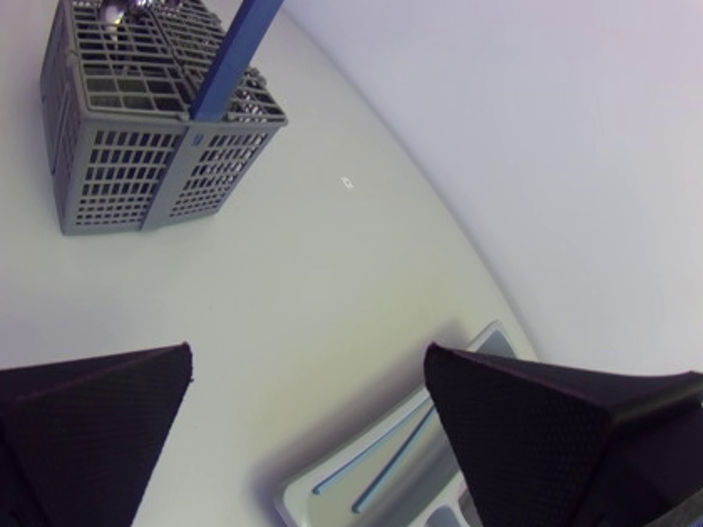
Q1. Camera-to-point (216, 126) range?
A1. 20.9 centimeters

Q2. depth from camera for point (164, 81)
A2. 19.3 centimeters

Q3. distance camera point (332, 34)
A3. 77.7 centimeters

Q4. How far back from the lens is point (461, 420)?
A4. 8.2 centimeters

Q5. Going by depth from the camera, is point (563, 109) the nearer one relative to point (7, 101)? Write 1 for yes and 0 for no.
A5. 0

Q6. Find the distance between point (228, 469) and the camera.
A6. 21.5 centimeters

